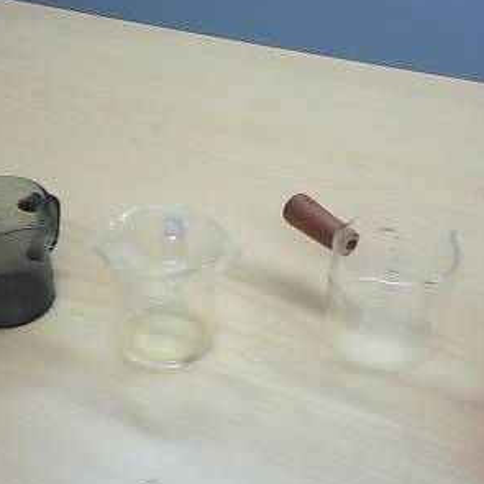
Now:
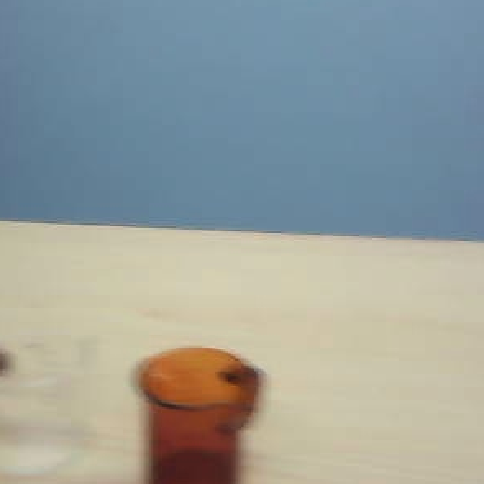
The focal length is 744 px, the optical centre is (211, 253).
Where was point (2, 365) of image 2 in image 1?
[353, 245]
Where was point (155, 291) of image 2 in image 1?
out of view
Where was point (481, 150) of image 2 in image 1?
out of view
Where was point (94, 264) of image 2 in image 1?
[415, 123]
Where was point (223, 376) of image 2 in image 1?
out of view
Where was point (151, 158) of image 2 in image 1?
out of view
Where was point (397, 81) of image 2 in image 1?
out of view
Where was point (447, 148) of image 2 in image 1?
out of view
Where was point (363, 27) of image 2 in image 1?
out of view
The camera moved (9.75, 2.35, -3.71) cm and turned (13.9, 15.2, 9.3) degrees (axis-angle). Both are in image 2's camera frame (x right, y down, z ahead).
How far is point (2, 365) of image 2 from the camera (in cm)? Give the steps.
Same point in image 1: (353, 245)
Lens distortion: small
Without the rotation = (353, 245) rotated by (-13.9, -15.2, -9.3) degrees = (166, 420)
Disparity in x = 166 - 2 = 164 px
Pixels from centre = 166 - 211 = -45 px
Depth = (focal length * move right - pixels from centre * move ahead) / disparity = (744 * 9.75 - (-45) * (-3.71)) / 164 = (7254 - 166.95) / 164 = 7087.05 / 164 = 43.2 cm
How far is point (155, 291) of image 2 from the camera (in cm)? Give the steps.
Same point in image 1: out of view, so can't triangulate
Estimated depth ~ 61.5 cm
